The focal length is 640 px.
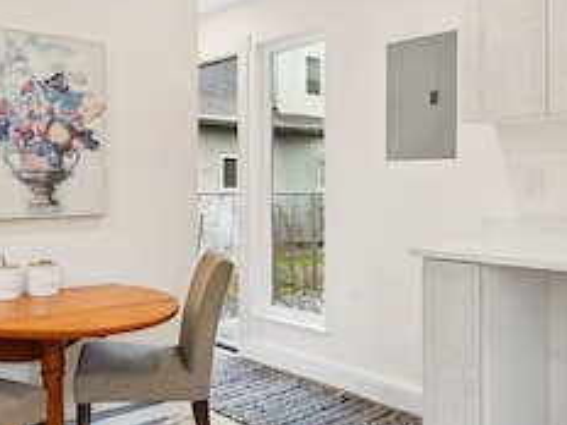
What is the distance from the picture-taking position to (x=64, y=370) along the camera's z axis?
2446mm

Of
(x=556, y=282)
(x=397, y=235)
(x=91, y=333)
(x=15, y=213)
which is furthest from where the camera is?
(x=397, y=235)

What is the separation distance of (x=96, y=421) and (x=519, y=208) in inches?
83.7

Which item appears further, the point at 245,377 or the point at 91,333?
the point at 245,377

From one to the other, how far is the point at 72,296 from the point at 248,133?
2.10 m

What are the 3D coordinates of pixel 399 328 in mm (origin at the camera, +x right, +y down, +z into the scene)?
(575, 600, 3550)

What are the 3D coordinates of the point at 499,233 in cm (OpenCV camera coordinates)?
(95, 8, 313)

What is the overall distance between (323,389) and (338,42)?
1.99m

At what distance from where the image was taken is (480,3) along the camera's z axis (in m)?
2.79

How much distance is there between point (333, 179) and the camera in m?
3.88

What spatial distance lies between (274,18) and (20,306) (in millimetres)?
2614

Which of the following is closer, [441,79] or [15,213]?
[15,213]

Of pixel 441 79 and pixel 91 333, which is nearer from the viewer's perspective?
pixel 91 333

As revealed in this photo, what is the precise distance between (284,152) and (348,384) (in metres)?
1.52

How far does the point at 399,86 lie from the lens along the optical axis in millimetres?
3519

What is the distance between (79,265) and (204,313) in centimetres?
70

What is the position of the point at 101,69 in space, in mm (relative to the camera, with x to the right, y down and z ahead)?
(-818, -638, 2730)

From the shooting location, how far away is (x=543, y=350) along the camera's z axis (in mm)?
3012

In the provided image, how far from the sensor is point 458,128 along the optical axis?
10.8 ft

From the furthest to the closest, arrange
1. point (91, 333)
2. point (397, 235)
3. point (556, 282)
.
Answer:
1. point (397, 235)
2. point (556, 282)
3. point (91, 333)

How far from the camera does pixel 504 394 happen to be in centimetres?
275

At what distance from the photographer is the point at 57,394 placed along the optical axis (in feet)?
7.42

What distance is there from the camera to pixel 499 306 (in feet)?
8.81
